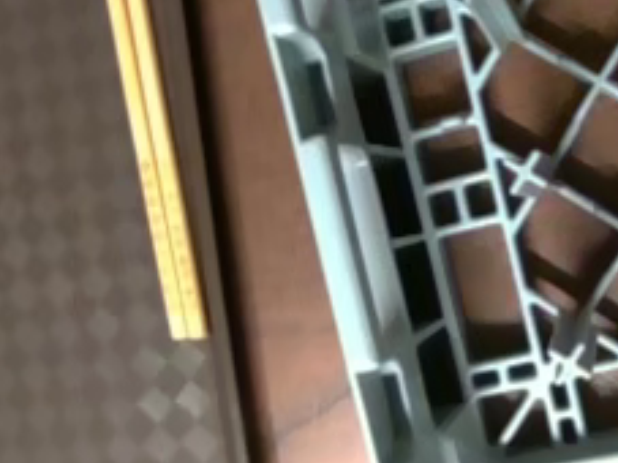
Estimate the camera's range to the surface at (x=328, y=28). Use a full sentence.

From the viewpoint of this photo, the surface at (x=328, y=28) is 271 millimeters away.

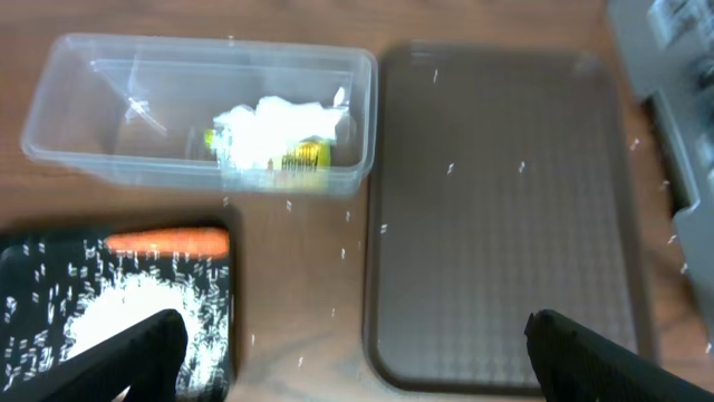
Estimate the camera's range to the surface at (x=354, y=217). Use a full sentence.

From the viewpoint of this photo, the surface at (x=354, y=217) is 407 millimeters away.

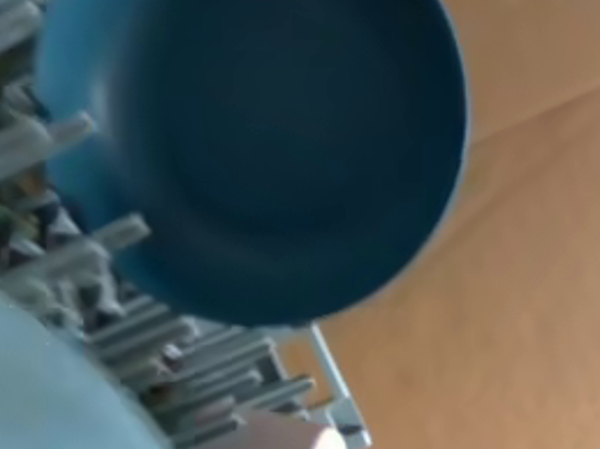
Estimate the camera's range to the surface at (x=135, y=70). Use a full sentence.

From the viewpoint of this photo, the surface at (x=135, y=70) is 381 millimeters away.

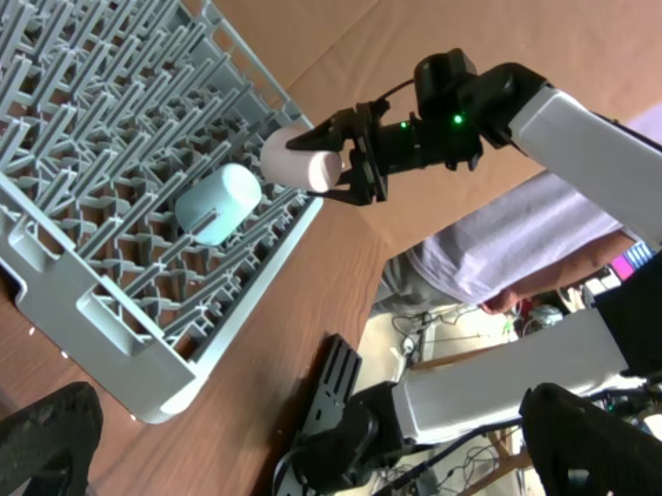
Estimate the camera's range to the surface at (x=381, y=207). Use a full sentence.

From the viewpoint of this photo, the surface at (x=381, y=207) is 944 millimeters away.

